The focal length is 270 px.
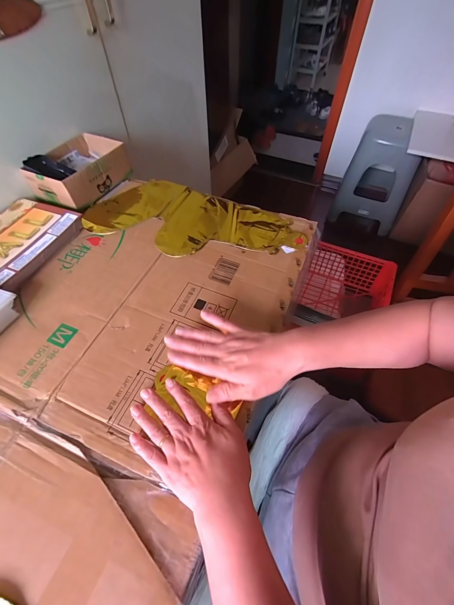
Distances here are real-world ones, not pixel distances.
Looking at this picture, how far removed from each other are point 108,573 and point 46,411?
0.187 metres

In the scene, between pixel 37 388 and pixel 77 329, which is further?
pixel 77 329

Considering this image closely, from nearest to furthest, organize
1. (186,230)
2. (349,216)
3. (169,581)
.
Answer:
1. (169,581)
2. (186,230)
3. (349,216)

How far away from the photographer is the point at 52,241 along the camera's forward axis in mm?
502

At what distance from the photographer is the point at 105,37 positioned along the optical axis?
0.639 meters

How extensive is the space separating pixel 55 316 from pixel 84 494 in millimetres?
257

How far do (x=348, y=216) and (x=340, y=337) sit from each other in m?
1.804

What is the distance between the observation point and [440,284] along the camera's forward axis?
0.839 m

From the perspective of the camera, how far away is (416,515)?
0.192 metres

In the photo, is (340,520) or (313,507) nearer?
(340,520)

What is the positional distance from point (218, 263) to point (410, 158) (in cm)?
172.3

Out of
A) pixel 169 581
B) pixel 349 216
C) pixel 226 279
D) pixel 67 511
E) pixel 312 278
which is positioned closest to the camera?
pixel 169 581

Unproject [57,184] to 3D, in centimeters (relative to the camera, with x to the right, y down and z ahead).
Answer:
(-33.3, -23.2, 53.4)

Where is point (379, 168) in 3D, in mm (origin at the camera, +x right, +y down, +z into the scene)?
(1110, -981, 1985)

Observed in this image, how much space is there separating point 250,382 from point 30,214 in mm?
554

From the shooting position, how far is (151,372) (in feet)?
1.233

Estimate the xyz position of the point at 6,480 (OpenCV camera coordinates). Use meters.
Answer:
(-0.244, 0.197, 0.302)

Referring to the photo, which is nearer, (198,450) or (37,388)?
(198,450)

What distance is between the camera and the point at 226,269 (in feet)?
1.595

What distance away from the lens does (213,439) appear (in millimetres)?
299

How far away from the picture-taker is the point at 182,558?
27.0 centimetres

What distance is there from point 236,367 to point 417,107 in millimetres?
2376

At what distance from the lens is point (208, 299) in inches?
17.60
